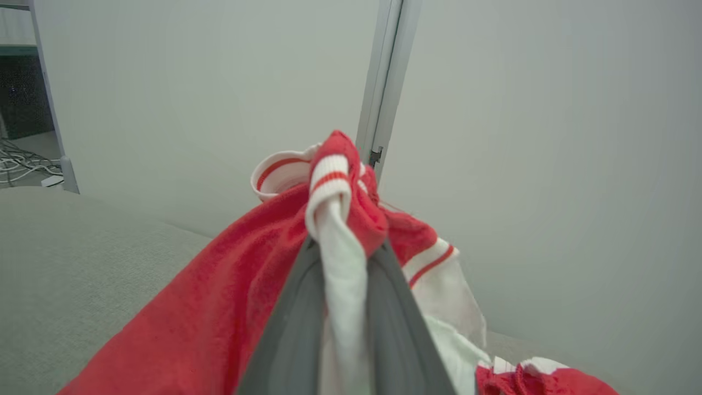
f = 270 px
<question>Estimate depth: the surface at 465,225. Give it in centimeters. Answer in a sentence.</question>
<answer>The surface at 465,225 lies at roughly 53.8 cm from the camera.</answer>
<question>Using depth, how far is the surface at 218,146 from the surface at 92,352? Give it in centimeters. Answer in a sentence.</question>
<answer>From the surface at 218,146 to the surface at 92,352 it is 50.4 cm.</answer>
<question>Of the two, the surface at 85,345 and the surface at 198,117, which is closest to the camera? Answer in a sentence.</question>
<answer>The surface at 85,345 and the surface at 198,117 differ in depth, and the closer of them is the surface at 85,345.</answer>
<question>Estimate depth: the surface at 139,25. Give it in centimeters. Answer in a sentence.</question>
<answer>The depth of the surface at 139,25 is 59.3 cm.</answer>
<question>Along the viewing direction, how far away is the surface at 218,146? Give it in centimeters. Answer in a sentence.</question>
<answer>The range from the camera to the surface at 218,146 is 64.5 cm.</answer>
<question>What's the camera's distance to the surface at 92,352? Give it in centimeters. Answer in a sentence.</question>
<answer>From the look of it, the surface at 92,352 is 22.0 cm from the camera.</answer>
